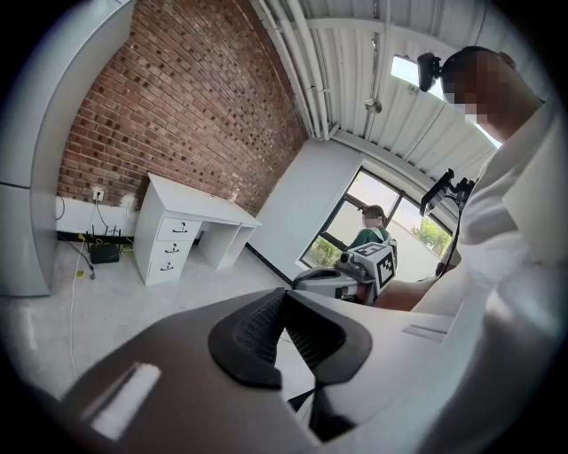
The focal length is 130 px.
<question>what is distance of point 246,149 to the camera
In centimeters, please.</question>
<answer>approximately 132.1cm</answer>
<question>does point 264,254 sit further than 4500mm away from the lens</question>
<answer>no</answer>
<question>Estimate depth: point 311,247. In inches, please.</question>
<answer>approximately 90.4in</answer>
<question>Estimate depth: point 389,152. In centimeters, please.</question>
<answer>approximately 177.6cm</answer>
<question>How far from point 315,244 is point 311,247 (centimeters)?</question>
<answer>approximately 8.8cm</answer>
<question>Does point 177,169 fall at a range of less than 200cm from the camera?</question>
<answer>yes</answer>
